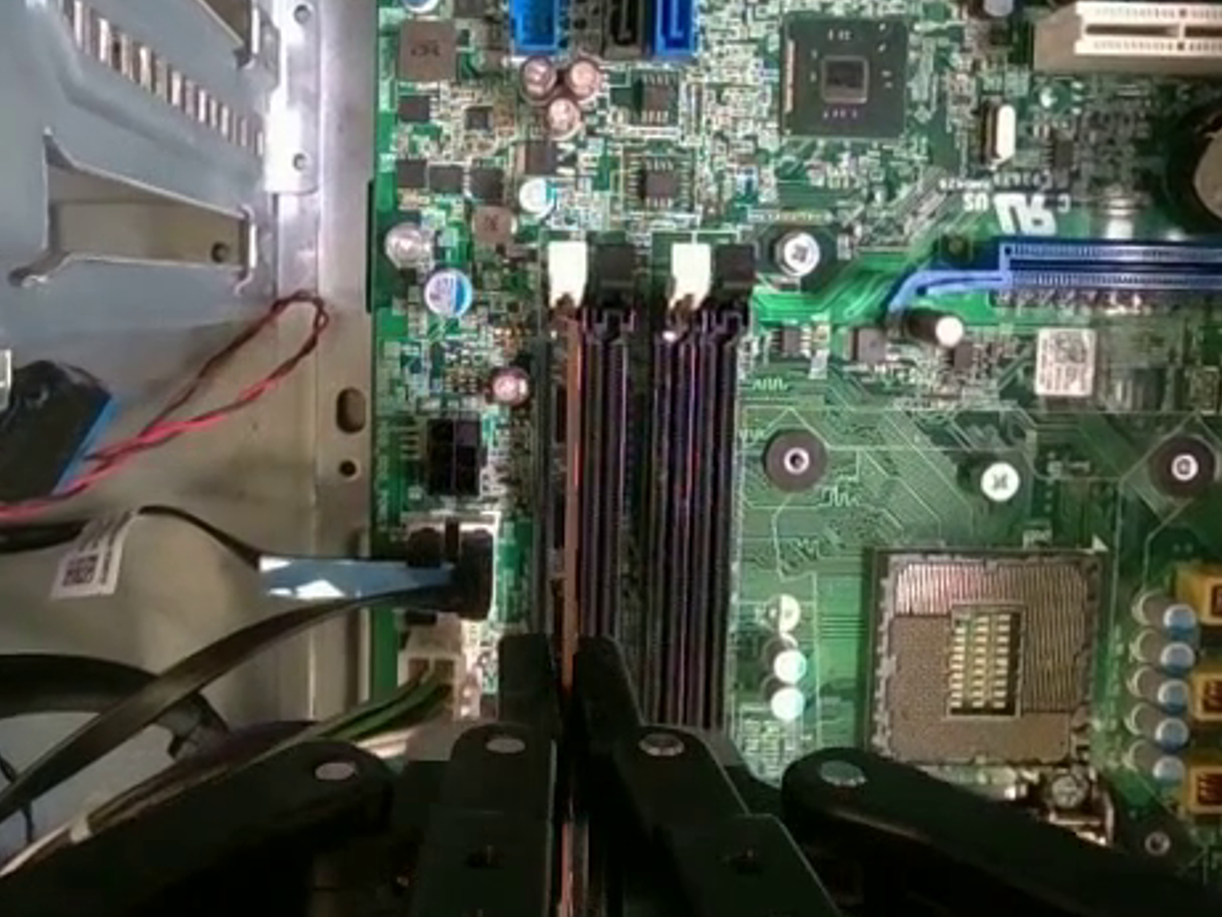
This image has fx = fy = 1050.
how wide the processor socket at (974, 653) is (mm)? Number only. 42
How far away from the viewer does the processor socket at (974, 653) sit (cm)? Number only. 20
